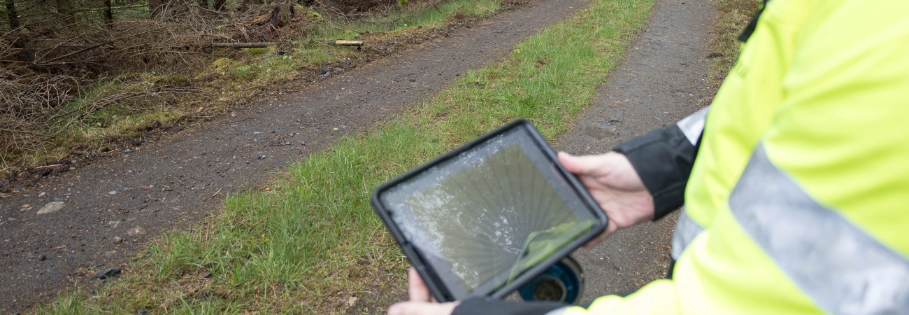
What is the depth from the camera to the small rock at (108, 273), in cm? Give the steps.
Opposite edges: (95, 276), (122, 269)
Physical span across the view ≈ 15.5 cm
Span in pixels = √((122 − 95)² + (276 − 269)²) = 28 px
Focal length ≈ 530 px
Depth = focal length × physical span / span in pixels = 530 × 15.5 / 28 = 293.4 cm
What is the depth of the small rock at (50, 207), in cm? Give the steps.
Opposite edges: (36, 212), (65, 204)
Physical span across the view ≈ 20.5 cm
Span in pixels = √((65 − 36)² + (212 − 204)²) = 30 px
Depth = focal length × physical span / span in pixels = 530 × 20.5 / 30 = 362.2 cm
